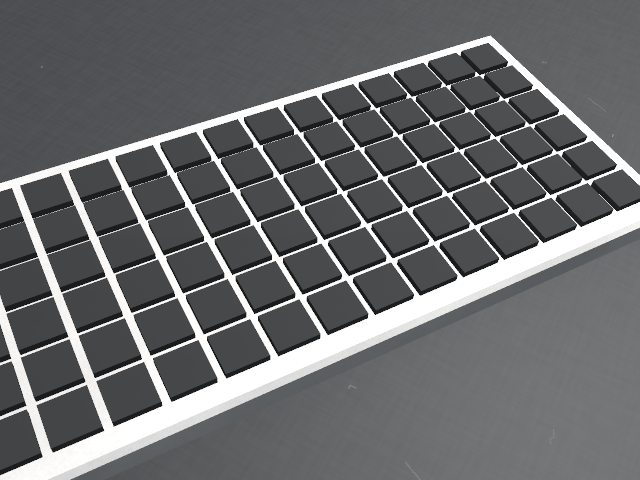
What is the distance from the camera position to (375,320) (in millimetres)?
268

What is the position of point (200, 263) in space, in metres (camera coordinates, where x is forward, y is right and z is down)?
(0.276, -0.043, 0.009)

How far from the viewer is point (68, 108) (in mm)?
350

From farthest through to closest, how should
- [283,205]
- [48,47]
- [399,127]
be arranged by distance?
[48,47]
[399,127]
[283,205]

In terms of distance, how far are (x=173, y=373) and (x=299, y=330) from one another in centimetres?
4.4

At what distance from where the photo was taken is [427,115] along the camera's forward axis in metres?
0.339

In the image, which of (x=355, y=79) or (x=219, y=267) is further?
(x=355, y=79)

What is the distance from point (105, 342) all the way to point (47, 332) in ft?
0.066

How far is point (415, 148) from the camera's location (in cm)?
32.1

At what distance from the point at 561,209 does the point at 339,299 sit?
0.101m

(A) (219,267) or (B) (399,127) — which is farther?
(B) (399,127)

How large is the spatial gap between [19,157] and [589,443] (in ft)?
0.833

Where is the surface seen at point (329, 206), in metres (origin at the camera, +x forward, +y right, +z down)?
(0.297, 0.004, -0.013)

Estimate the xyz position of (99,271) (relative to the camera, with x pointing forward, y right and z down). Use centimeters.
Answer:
(27.1, -7.8, 1.1)

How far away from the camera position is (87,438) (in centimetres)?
23.5

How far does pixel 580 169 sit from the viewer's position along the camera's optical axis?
1.045 ft

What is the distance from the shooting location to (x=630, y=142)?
0.356m

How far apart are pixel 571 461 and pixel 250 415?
0.108m

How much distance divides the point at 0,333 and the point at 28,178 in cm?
7.4

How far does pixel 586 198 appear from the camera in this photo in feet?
1.009

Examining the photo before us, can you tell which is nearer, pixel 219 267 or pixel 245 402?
pixel 245 402

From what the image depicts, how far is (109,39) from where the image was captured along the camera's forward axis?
1.259 ft

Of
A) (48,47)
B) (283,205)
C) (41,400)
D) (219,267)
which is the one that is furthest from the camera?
(48,47)
